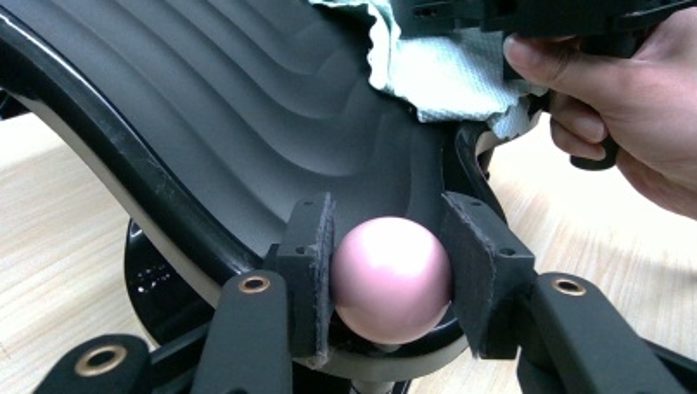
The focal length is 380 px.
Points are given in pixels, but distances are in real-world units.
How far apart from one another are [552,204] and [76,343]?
367 mm

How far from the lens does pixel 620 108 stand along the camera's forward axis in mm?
161

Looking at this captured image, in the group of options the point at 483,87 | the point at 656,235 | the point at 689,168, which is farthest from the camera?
the point at 656,235

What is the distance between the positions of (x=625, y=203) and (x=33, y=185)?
0.520m

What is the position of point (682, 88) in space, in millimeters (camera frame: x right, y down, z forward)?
(137, -44, 151)

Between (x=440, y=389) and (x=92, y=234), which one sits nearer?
(x=440, y=389)

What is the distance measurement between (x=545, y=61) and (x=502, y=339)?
0.485 ft

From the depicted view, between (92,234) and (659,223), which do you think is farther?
(659,223)

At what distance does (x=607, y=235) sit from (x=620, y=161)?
0.489 feet

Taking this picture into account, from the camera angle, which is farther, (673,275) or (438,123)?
(673,275)

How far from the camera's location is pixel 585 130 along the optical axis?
183 millimetres

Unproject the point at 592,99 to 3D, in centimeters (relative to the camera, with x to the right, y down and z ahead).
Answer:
(11.2, -4.5, 16.9)

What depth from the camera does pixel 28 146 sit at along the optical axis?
1.162 feet

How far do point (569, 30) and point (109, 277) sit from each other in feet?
0.964

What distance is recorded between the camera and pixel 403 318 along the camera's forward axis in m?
0.083

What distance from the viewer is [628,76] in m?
0.156

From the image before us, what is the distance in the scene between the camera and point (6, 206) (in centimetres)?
29.1

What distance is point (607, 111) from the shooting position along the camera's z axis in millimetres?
167

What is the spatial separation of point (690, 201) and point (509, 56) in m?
0.109

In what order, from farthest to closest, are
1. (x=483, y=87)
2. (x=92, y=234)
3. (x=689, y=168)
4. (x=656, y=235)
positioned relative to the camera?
1. (x=656, y=235)
2. (x=92, y=234)
3. (x=483, y=87)
4. (x=689, y=168)

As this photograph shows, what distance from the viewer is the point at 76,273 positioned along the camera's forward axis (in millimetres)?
247

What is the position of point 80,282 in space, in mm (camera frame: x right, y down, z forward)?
(-173, 55, 242)

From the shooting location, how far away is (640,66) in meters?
0.156
